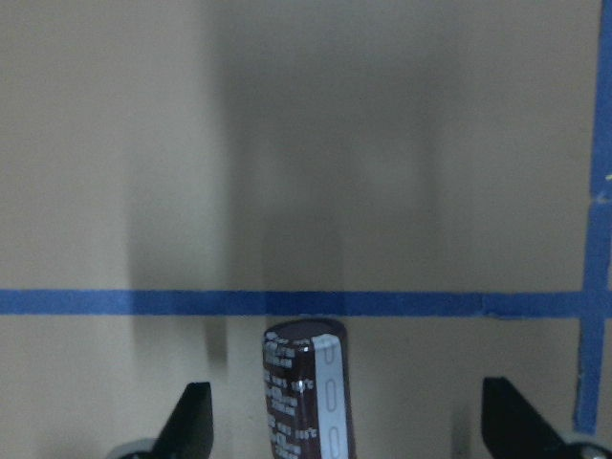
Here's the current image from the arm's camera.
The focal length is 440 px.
Input: in my own camera frame should I move up or down so I'm pointing straight at the capacitor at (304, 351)
Output: up
Input: Looking at the image, is the capacitor situated on the gripper's left or right?
Output: left
